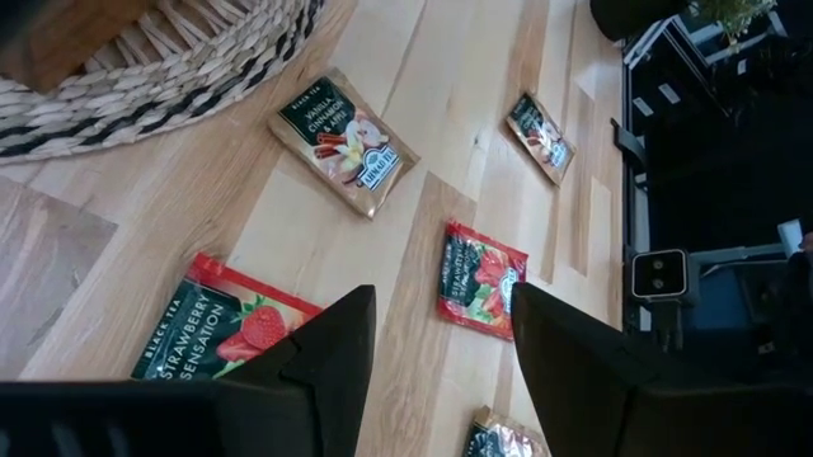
After a horizontal flip (left swapped with right), which half of the image would the red strawberry sachet at <217, 333> be in, right or left?
Answer: Right.
Horizontally in the camera view, the space between the red strawberry sachet at <217, 333> and the vanilla sachet at <344, 141> lies on which side of the vanilla sachet at <344, 141>, right or left?
Answer: Left.
